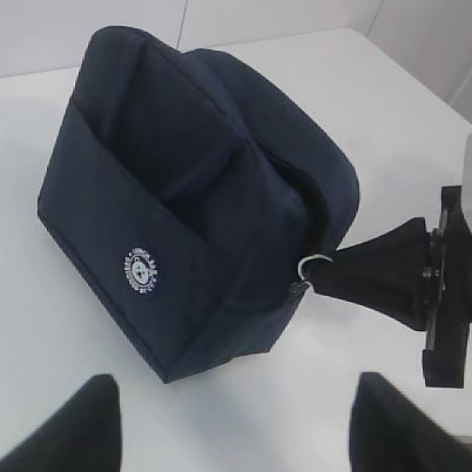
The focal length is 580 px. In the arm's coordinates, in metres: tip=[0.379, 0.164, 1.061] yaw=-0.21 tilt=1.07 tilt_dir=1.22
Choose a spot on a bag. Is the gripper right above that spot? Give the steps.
Bag: pixel (190, 211)
Where the gripper would land: below the picture
Error right in the picture ≈ 0.014 m
Error up in the picture ≈ 0.221 m
Picture right, in the arm's axes = (cos(yaw), sin(yaw)) = (cos(-0.21), sin(-0.21)) = (0.978, -0.208)
Picture up, in the arm's axes = (-sin(yaw), cos(yaw)) = (0.208, 0.978)
Move = error right * picture right + error up * picture up = 0.014 * (0.978, -0.208) + 0.221 * (0.208, 0.978) = (0.060, 0.213) m
Target = tip + move = (0.379, 0.164) + (0.060, 0.213) = (0.439, 0.377) m
Length of the move = sqrt(0.060^2 + 0.213^2) = 0.221 m
Lined up (within 0.02 m)? 0.221 >= 0.02, so no
